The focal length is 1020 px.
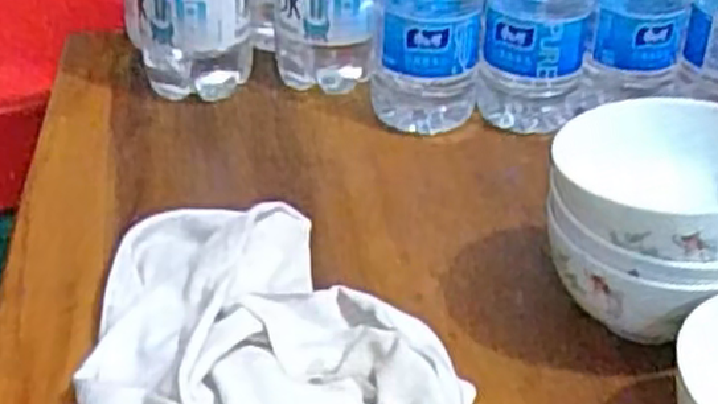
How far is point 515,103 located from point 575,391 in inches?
8.73

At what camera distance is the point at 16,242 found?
0.498m

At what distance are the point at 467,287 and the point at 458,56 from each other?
15.4cm

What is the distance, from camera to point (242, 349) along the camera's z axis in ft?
1.309

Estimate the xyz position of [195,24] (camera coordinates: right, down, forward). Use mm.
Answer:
(-94, -102, 587)

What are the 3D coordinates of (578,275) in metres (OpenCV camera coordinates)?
(0.089, 0.030, 0.414)

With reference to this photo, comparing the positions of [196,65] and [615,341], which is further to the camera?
[196,65]

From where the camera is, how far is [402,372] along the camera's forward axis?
395mm

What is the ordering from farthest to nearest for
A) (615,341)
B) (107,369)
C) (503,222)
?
(503,222) → (615,341) → (107,369)

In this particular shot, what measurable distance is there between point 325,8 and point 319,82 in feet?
0.232

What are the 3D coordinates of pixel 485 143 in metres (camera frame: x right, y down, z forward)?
(0.074, -0.034, 0.589)

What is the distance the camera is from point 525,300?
0.461m

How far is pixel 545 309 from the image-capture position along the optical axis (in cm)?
45.4

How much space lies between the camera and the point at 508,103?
1.948 ft

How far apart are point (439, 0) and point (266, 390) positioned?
0.262 meters

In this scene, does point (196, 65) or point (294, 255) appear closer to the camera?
point (294, 255)

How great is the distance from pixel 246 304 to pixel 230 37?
238 millimetres

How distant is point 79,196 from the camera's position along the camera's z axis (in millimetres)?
529

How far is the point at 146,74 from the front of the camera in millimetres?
627

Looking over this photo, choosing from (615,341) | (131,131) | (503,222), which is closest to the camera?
(615,341)

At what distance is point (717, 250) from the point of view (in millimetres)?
382

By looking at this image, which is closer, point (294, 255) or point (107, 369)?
point (107, 369)

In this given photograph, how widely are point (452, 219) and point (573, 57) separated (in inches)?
5.17
